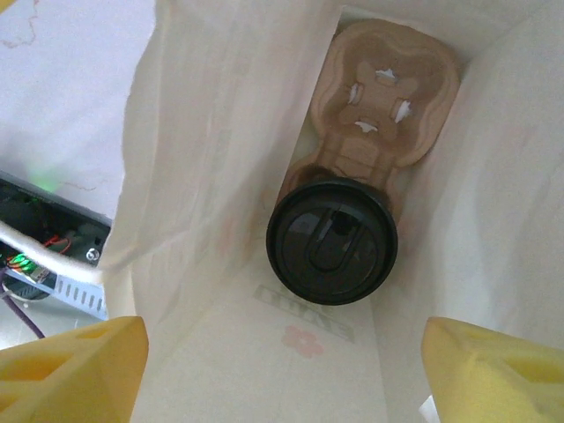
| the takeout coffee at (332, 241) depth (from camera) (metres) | 0.224 |
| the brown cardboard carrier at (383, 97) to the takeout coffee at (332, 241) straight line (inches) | 6.6 |
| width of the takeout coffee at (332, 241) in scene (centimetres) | 8.6 |
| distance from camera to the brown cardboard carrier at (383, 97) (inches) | 12.6 |
